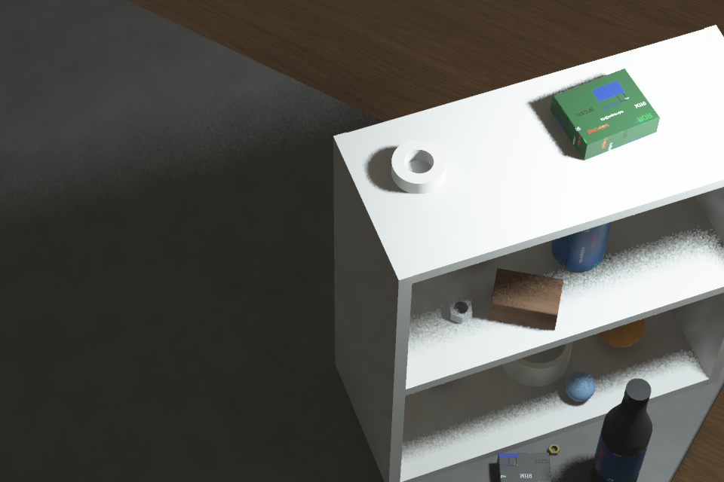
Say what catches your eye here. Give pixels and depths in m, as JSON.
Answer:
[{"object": "ball", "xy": [580, 385], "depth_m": 2.289}]

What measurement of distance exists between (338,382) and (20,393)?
0.42 m

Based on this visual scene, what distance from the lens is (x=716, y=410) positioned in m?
3.11

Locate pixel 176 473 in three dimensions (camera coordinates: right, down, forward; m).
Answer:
(-0.239, 0.300, 2.272)

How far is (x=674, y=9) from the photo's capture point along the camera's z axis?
363.3cm

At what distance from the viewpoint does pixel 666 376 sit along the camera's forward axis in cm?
234.0

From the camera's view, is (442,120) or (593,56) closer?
(442,120)

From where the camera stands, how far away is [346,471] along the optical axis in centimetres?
227.6

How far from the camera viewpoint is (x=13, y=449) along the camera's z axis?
228.9 centimetres

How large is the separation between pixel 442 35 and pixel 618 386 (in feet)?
4.63

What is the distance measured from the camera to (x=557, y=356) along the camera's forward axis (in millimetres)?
2356

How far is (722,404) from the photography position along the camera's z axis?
312.0 centimetres

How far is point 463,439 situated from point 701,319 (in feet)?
1.15

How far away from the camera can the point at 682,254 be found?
2.15 meters

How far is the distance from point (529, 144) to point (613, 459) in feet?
1.53

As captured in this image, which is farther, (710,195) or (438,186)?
(710,195)

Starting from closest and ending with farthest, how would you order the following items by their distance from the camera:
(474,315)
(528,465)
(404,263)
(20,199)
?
(404,263) < (474,315) < (528,465) < (20,199)

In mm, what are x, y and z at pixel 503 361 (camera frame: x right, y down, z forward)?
(167, 142, 2079)
